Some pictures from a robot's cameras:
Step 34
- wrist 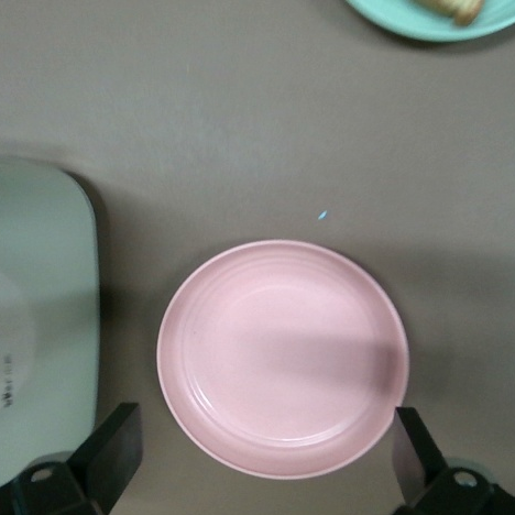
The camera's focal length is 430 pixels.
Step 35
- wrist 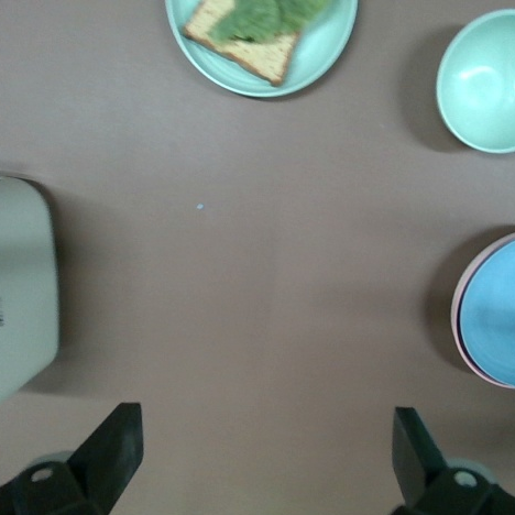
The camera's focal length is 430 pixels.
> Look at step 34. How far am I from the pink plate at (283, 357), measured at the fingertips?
About 193 mm.
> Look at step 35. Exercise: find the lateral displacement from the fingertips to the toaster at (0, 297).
Left by 285 mm.
